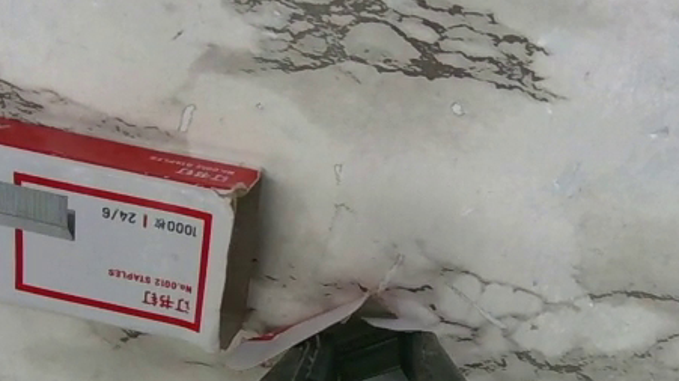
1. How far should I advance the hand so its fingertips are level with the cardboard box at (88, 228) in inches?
0.5 inches.
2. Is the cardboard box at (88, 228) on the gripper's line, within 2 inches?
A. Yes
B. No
B
